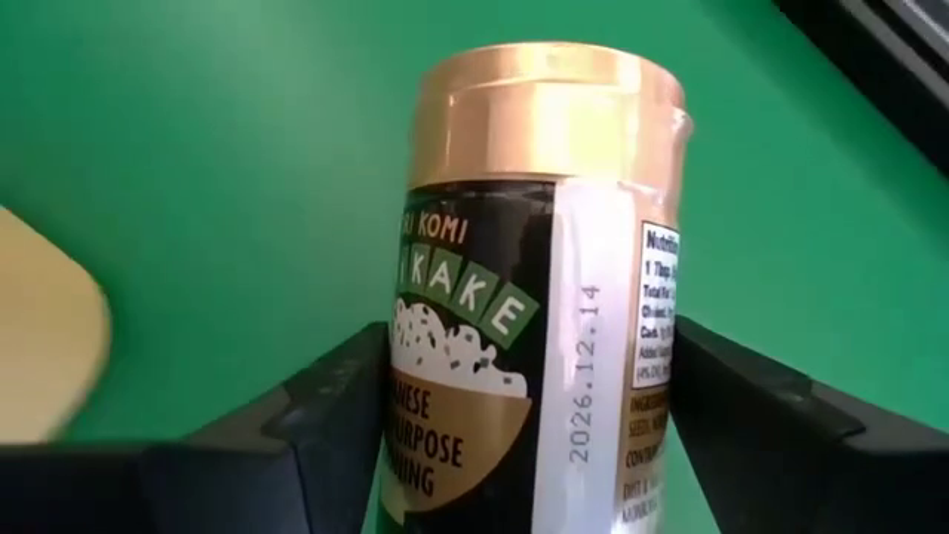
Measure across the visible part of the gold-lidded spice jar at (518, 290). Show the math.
Real span ≈ 5.6 cm
Edge pixels: (397, 281), (673, 303)
Span in pixels = √((673 - 397)² + (303 - 281)²) = 277 px
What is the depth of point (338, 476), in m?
0.073
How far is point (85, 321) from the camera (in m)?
0.162
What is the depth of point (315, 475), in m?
0.065
